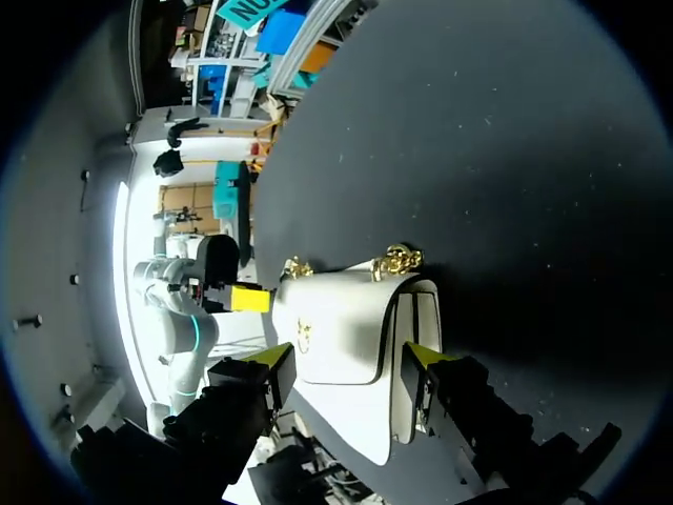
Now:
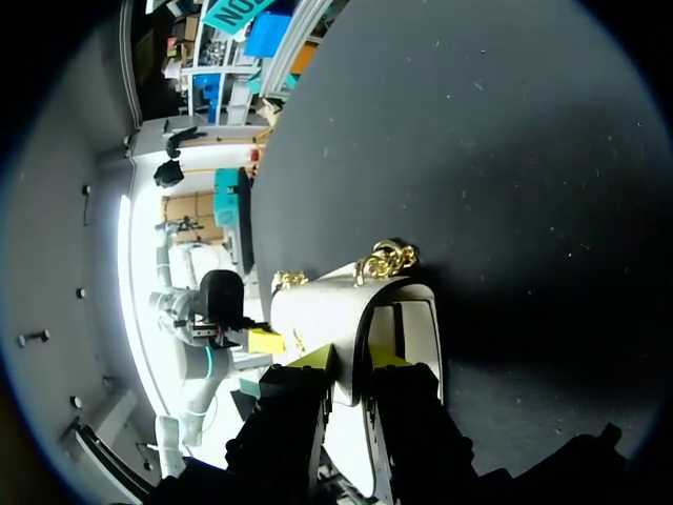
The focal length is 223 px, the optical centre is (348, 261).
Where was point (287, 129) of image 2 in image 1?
[298, 131]
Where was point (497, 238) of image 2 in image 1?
[492, 246]
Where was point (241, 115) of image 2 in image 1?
[244, 108]
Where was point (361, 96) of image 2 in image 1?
[377, 107]
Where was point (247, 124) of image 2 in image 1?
[249, 118]
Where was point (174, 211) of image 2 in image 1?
[171, 201]
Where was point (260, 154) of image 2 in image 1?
[260, 148]
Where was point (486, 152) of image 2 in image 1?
[488, 173]
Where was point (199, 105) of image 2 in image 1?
[202, 96]
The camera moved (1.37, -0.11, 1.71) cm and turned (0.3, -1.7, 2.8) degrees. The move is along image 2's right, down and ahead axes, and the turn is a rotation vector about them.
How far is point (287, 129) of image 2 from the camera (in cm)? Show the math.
Same point in image 1: (298, 131)
Lens distortion: too large to triangulate
Depth ≈ 31.6 cm
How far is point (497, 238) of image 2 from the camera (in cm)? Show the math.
Same point in image 1: (492, 246)
Lens distortion: too large to triangulate
Depth ≈ 8.2 cm
